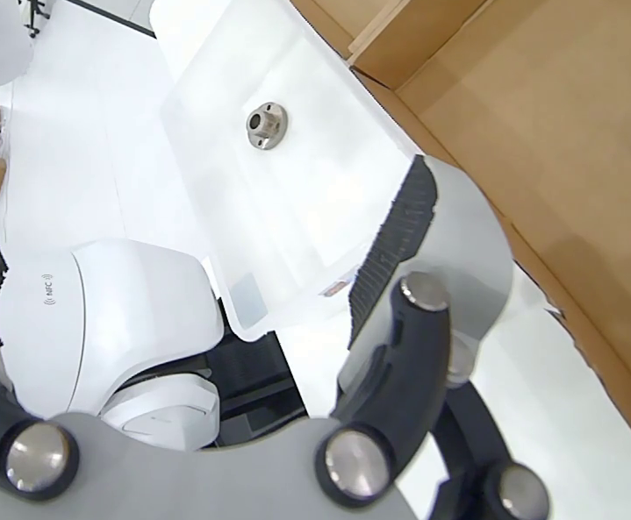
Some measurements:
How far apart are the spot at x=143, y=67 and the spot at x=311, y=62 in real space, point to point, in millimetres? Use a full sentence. The vector from the spot at x=143, y=67 to the spot at x=311, y=62 has a length of 2233 mm.
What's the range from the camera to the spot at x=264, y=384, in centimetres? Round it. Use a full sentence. The spot at x=264, y=384 lies at roughly 63 cm from the camera.
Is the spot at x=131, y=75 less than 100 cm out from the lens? No.
